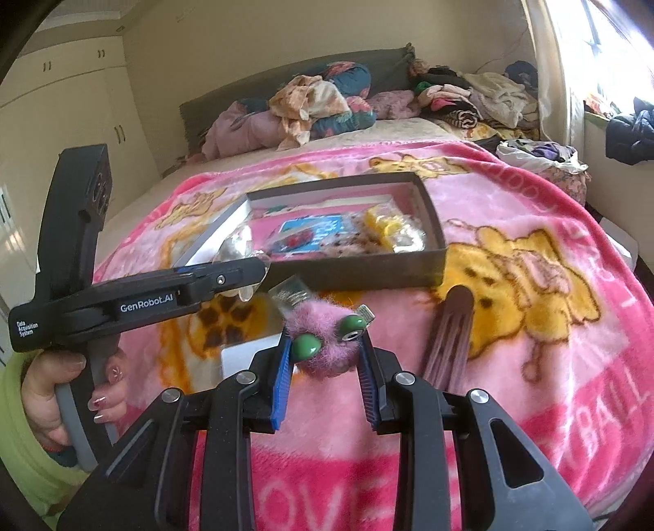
please estimate depth for the surface at (500, 399)
Answer in mm. Tell me briefly.
Answer: About 119 mm from the camera.
Compute the depth of the surface at (366, 462) in camera coordinates. Answer in mm. Tell me briefly.
Answer: Depth: 116 mm.
Next, the distance between the surface at (464, 164) and the surface at (308, 59). Answer in mm. Tell me briefly.
Answer: roughly 1994 mm
By how much does the camera's distance to the surface at (440, 67) exceed its distance to the surface at (315, 122) (mm)? Tell me briefly.
Answer: By about 204 mm.
Estimate how far from the lens the surface at (464, 164) is. Answer in mm. Tell me briefly.
Answer: Looks like 445 mm.
